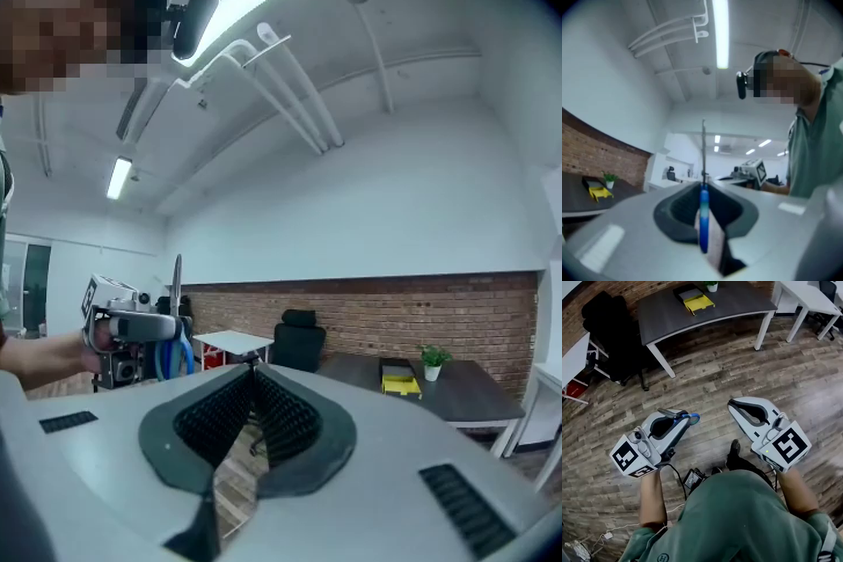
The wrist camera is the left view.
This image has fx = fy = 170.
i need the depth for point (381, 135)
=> Approximately 1.236m
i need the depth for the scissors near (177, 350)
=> Approximately 0.163m
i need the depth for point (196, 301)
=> Approximately 2.804m
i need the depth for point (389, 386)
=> Approximately 0.813m
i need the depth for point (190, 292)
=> Approximately 2.935m
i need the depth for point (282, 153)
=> Approximately 1.815m
